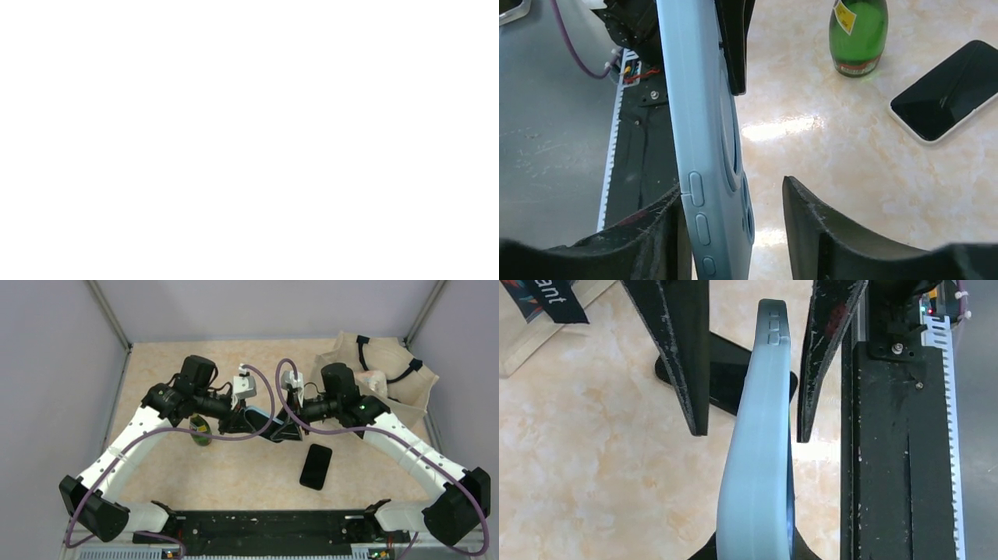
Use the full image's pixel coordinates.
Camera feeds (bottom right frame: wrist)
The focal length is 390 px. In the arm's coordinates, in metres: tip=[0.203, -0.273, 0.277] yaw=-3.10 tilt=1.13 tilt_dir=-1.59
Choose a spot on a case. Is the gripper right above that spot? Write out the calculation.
Case: at (756, 486)
Spot straight below the gripper: (758, 527)
Offset right in the picture ≈ -0.010 m
Offset up in the picture ≈ -0.003 m
Picture right, in the arm's axes = (cos(yaw), sin(yaw)) = (cos(-3.10), sin(-3.10)) = (-0.999, -0.042)
Picture up, in the arm's axes = (-sin(yaw), cos(yaw)) = (0.042, -0.999)
Move = offset right × picture right + offset up × picture up = -0.010 × (-0.999, -0.042) + (-0.003) × (0.042, -0.999) = (0.010, 0.003) m
Goal = tip + move = (0.203, -0.273) + (0.010, 0.003) = (0.213, -0.270) m
Distance to move = √(0.010² + 0.003²) = 0.010 m
Lined up (within 0.02 m)? 0.010 < 0.02, so yes
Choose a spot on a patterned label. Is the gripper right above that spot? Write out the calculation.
Patterned label: at (522, 297)
Spot straight below the gripper: (758, 527)
Offset right in the picture ≈ -0.198 m
Offset up in the picture ≈ 0.229 m
Picture right, in the arm's axes = (cos(yaw), sin(yaw)) = (cos(-3.10), sin(-3.10)) = (-0.999, -0.042)
Picture up, in the arm's axes = (-sin(yaw), cos(yaw)) = (0.042, -0.999)
Move = offset right × picture right + offset up × picture up = -0.198 × (-0.999, -0.042) + 0.229 × (0.042, -0.999) = (0.207, -0.220) m
Goal = tip + move = (0.203, -0.273) + (0.207, -0.220) = (0.410, -0.493) m
Distance to move = √(0.207² + (-0.220)²) = 0.302 m
Lined up (within 0.02 m)? 0.302 ≥ 0.02, so no
